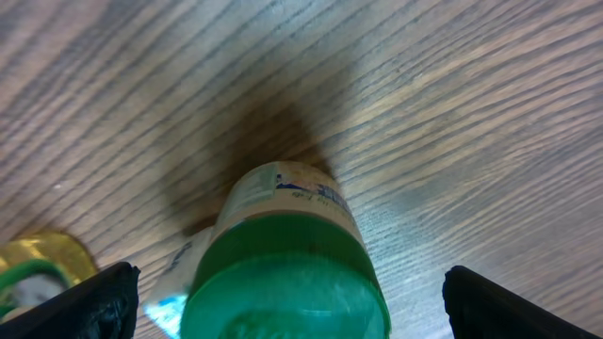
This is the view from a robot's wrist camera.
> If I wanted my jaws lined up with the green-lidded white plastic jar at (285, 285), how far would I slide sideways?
0.3 cm to the left
